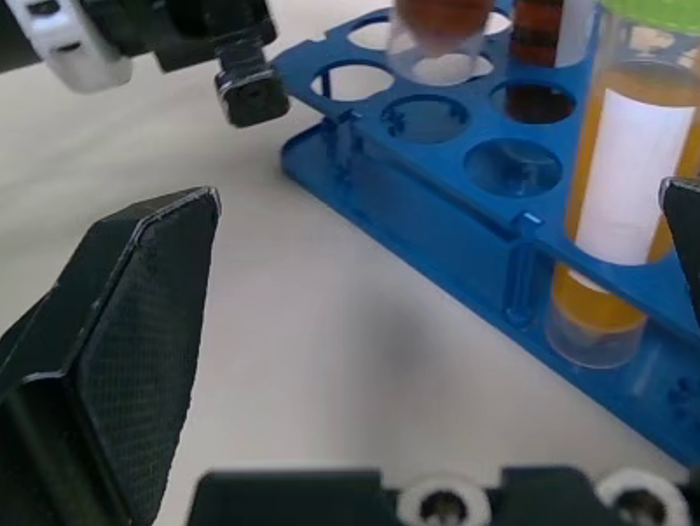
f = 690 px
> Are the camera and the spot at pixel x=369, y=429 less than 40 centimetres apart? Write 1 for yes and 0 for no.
1
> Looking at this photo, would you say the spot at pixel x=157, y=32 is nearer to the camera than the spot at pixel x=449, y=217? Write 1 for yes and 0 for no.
1
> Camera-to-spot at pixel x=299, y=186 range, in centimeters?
25.4 centimetres.
